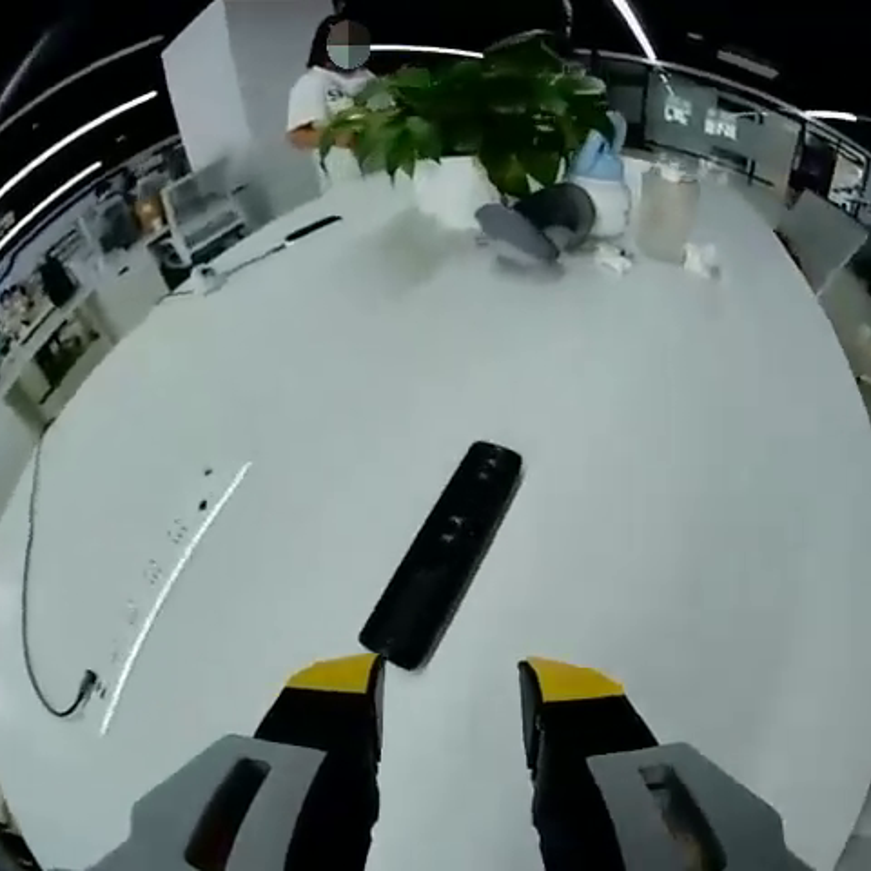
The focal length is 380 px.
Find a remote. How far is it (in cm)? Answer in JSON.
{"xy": [443, 552], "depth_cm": 22.1}
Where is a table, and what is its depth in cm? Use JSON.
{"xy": [675, 508], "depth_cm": 22.8}
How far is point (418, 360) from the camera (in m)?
0.332
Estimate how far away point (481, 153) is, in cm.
34.5
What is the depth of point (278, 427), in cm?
30.6
